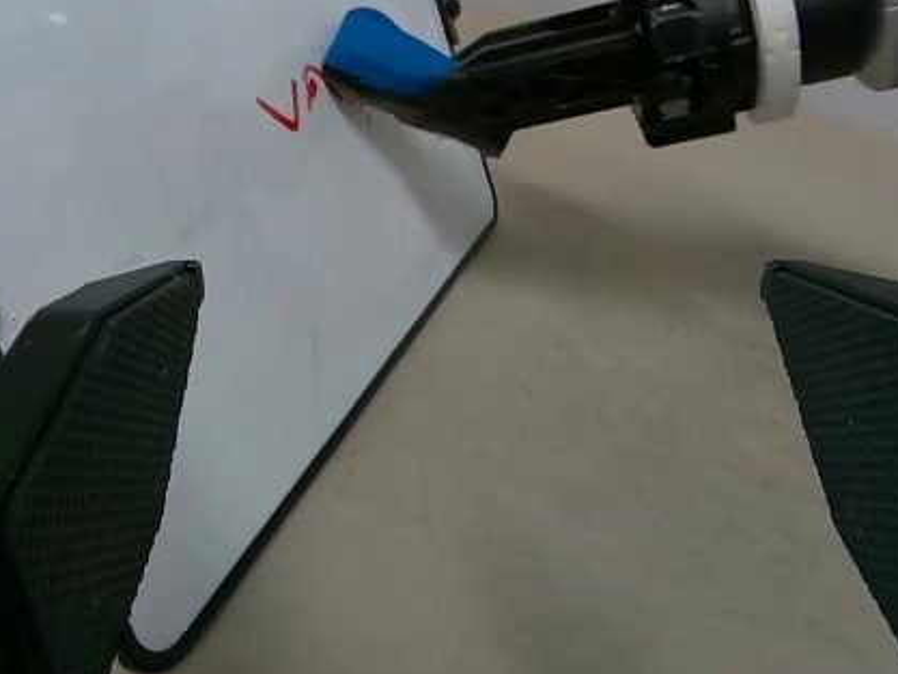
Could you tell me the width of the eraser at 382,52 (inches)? 0.9 inches
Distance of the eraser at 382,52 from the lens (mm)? 276 millimeters
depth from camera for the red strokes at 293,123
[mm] 260 millimeters
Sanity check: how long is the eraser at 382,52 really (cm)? 3.9 centimeters
